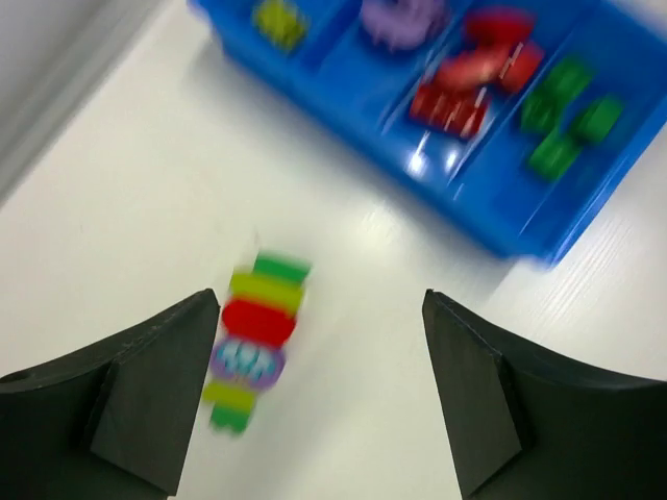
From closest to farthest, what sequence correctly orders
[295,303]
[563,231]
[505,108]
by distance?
[563,231]
[295,303]
[505,108]

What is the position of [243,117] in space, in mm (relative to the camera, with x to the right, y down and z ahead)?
(-89, -126, 385)

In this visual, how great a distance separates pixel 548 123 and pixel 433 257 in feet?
0.512

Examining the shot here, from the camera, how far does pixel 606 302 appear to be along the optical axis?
14.73 inches

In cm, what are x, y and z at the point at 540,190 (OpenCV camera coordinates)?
(18.7, -5.6, 37.5)

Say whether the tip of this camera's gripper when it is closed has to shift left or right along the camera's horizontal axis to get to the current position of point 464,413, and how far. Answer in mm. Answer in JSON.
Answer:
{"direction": "right", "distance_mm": 40}

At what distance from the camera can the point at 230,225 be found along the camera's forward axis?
382mm

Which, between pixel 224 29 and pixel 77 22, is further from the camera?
pixel 77 22

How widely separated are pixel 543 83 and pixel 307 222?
0.244 meters

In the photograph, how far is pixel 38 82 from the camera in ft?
1.284

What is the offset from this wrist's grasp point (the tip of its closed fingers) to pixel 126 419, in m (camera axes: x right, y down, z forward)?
(-0.038, 0.018, -0.063)

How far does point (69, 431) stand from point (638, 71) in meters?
0.427

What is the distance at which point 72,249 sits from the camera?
1.256 feet

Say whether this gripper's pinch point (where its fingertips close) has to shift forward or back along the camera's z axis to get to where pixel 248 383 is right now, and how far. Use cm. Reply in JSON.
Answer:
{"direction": "forward", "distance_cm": 19.6}

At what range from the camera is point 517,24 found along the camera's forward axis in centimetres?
34.4

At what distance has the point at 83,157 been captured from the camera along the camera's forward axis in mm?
386

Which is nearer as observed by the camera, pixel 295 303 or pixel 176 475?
pixel 176 475

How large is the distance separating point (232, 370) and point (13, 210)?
263 millimetres

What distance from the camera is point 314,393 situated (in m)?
0.376

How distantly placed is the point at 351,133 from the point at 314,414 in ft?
0.832

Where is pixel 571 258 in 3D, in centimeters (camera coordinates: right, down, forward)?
(21.7, 0.8, 37.6)

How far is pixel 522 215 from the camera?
14.72 inches

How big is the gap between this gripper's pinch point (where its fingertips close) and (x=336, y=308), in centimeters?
23.2

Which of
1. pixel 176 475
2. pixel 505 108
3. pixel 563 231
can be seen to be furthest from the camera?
pixel 505 108

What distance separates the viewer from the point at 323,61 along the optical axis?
380 millimetres

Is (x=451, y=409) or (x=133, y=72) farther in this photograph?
(x=133, y=72)
